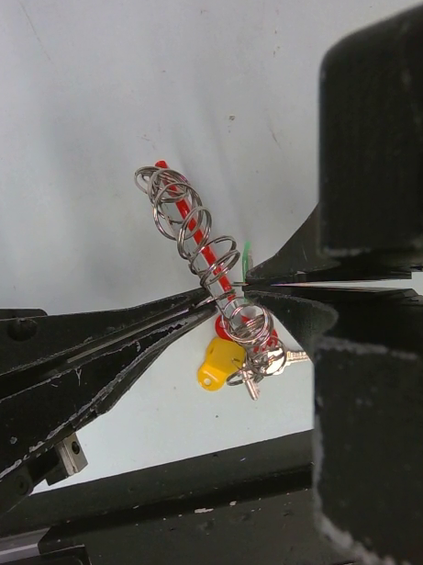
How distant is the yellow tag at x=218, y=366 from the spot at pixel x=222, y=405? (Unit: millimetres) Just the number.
35

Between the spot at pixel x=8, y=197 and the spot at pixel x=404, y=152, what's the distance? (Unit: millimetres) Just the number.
344

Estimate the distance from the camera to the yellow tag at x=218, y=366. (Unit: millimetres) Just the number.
275

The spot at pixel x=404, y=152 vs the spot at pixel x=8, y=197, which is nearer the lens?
spot at pixel x=404, y=152

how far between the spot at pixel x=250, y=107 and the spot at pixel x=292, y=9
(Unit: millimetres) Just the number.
80

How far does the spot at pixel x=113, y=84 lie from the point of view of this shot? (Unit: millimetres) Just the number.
293

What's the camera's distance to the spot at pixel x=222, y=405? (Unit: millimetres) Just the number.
284

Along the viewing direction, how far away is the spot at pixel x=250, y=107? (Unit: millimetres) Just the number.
279

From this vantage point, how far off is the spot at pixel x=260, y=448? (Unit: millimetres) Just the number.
290

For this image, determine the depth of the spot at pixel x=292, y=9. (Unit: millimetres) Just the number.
273

